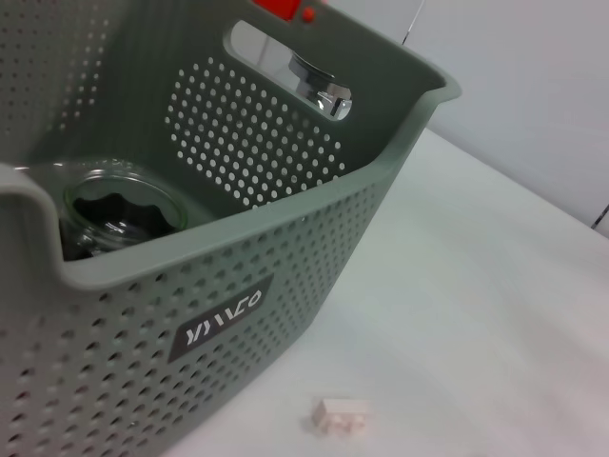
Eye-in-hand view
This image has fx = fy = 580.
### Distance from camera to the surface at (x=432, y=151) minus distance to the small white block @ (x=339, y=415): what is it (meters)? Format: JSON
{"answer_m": 0.485}

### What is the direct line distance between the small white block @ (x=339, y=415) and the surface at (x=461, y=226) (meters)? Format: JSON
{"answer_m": 0.366}

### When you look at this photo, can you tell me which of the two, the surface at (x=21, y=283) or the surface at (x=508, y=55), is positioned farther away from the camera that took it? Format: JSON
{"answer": "surface at (x=508, y=55)"}

